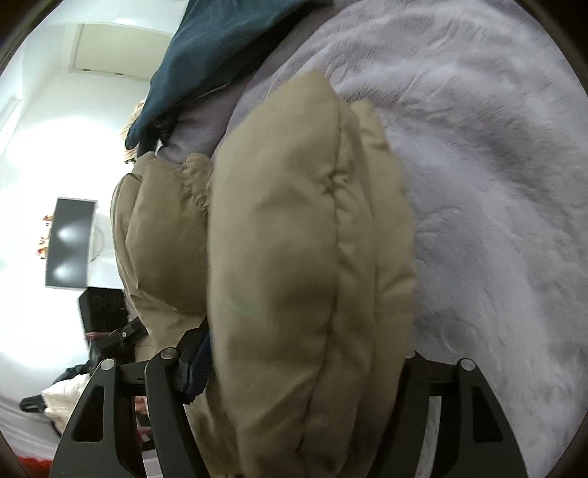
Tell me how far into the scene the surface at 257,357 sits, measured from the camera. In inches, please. 2.6 in.
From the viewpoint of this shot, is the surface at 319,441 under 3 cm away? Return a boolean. False
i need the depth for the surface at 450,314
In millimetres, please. 104 mm.
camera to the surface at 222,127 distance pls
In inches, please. 12.8 in.
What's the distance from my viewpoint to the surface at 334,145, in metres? 0.071 m.
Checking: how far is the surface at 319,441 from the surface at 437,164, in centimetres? 15.7 cm.
